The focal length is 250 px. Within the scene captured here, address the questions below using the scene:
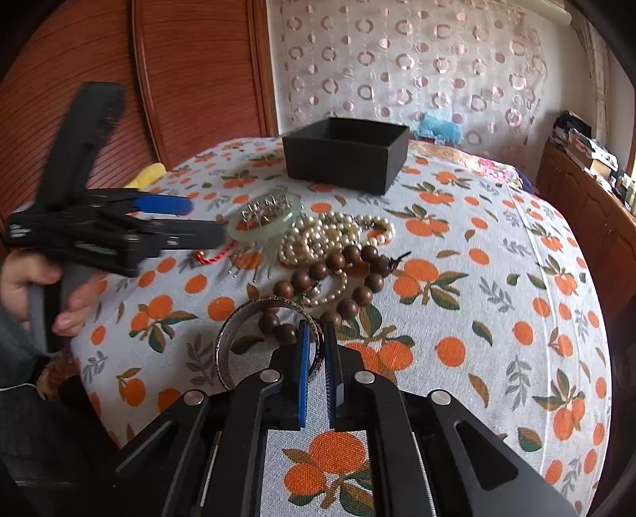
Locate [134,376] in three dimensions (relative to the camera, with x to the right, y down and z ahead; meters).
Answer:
(-0.126, 0.075, 0.122)

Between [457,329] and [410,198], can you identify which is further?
[410,198]

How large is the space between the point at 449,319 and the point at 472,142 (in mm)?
2109

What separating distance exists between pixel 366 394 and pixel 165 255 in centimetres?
22.4

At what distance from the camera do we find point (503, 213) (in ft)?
0.747

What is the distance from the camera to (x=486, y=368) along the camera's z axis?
0.116 metres

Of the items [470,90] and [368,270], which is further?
[470,90]

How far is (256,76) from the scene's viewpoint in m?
1.020

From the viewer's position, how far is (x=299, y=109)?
1970 mm

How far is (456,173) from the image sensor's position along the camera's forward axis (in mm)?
297

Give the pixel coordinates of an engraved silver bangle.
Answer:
(227, 342)

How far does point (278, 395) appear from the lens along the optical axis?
7.0 cm

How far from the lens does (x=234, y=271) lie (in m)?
0.189

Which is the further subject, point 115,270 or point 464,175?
point 464,175

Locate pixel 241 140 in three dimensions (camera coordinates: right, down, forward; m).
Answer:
(-0.166, -0.280, 0.467)

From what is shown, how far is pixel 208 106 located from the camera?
34.03 inches

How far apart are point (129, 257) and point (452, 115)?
2.212 metres

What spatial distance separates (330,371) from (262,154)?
387 mm
